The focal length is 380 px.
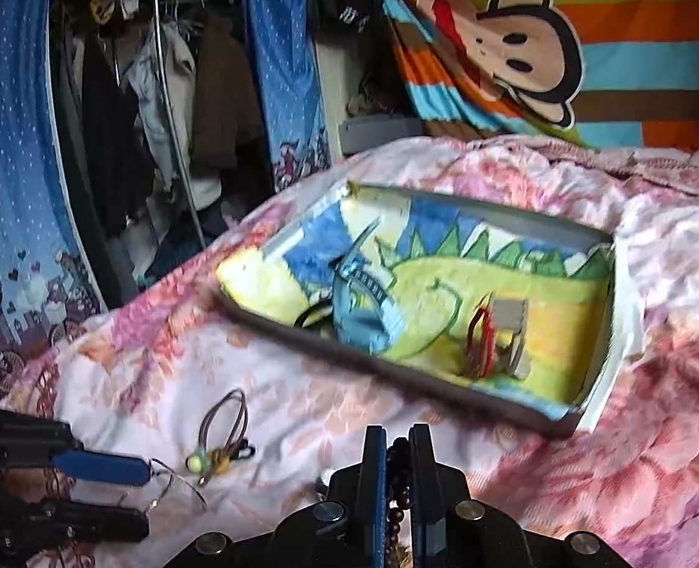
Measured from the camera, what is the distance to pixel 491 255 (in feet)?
1.264

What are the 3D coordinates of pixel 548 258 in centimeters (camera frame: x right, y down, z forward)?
(20.5, -3.2, 35.6)

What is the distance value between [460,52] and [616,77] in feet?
2.086

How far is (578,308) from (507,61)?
142.3cm

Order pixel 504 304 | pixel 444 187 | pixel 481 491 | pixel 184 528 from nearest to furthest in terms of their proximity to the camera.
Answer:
1. pixel 184 528
2. pixel 481 491
3. pixel 504 304
4. pixel 444 187

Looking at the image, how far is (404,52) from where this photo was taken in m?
1.194

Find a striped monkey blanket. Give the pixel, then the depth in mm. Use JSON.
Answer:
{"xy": [542, 47], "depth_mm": 1173}

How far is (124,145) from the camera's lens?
839 mm

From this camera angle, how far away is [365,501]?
0.076 metres

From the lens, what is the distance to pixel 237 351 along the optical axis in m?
0.333

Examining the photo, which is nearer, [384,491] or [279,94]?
[384,491]

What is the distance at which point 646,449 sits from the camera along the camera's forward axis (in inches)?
6.06

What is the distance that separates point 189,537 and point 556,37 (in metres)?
1.745

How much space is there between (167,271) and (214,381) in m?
1.010

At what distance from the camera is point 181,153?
3.364ft

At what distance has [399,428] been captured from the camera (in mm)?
248

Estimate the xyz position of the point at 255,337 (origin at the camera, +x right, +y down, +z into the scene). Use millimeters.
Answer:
(-89, 48, 348)

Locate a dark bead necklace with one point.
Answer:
[398, 491]

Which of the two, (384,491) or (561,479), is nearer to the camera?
(384,491)
